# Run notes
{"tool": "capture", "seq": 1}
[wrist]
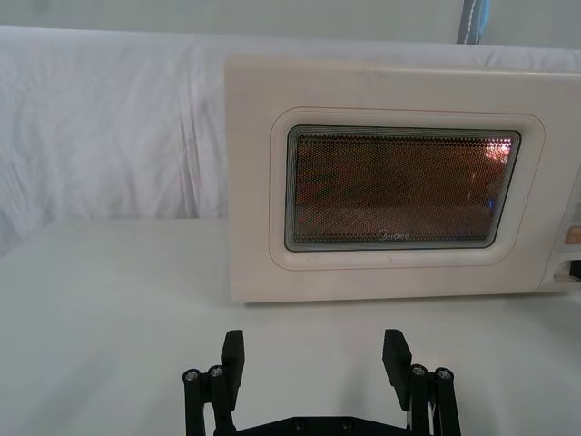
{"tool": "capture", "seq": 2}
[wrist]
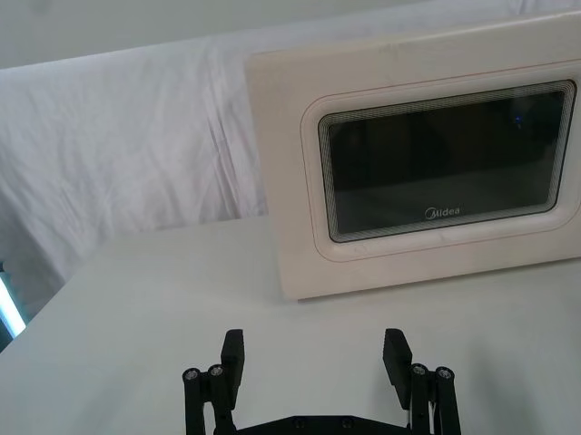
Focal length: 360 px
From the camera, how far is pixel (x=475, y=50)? 287 millimeters
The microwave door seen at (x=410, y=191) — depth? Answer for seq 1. 356 millimeters
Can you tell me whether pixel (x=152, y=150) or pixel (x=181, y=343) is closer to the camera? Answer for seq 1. pixel (x=181, y=343)
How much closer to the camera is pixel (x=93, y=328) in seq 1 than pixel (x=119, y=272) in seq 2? 160 millimeters
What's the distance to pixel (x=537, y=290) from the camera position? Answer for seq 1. 417 millimeters
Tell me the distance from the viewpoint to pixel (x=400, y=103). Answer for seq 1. 315 millimeters
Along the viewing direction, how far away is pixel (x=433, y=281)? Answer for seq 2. 395 millimeters
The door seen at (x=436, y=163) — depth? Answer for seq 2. 332 millimeters
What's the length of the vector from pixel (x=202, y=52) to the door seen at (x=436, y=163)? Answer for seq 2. 450 millimeters
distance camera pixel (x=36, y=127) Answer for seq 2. 628 millimeters
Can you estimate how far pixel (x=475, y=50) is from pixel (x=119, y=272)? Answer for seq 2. 517 millimeters
